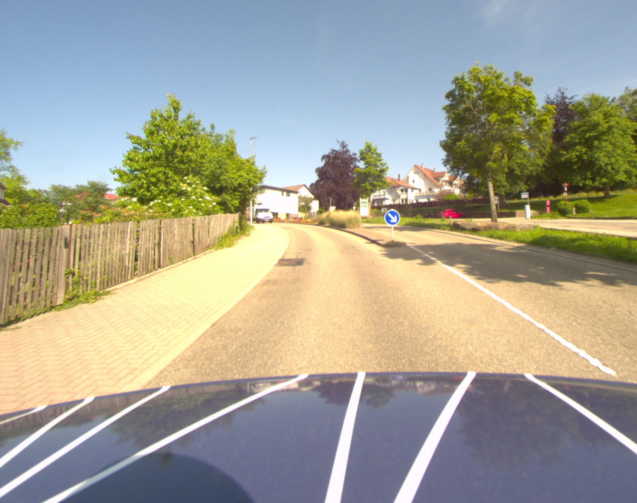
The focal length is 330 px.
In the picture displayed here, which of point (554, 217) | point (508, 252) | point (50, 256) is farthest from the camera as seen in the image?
point (554, 217)

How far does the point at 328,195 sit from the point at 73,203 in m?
44.8

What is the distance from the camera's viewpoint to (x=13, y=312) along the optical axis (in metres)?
5.02

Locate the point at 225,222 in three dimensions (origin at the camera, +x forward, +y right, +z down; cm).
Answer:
(1376, -365, -123)

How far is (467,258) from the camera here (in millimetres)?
9739

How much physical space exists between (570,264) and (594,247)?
1749 millimetres

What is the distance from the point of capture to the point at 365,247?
13400 mm

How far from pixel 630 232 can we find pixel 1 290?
23.6 m

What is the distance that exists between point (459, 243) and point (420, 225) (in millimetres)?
10472

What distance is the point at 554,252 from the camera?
9.25 m

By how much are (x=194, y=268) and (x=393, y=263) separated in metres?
5.54

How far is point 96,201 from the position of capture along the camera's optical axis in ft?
183

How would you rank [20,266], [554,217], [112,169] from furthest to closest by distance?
[554,217] → [112,169] → [20,266]

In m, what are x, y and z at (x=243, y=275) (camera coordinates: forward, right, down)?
(8.55, -1.78, 0.56)

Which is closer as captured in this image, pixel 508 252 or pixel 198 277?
pixel 198 277

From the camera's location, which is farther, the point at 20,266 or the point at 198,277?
the point at 198,277

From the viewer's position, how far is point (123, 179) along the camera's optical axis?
13.7 meters

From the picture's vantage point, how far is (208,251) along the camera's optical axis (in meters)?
11.9

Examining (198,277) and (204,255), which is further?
(204,255)

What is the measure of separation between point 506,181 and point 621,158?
12764mm

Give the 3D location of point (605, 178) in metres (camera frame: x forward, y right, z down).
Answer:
(33.94, 34.45, -8.51)

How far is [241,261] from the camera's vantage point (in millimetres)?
10632

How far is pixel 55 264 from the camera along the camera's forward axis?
18.2 ft
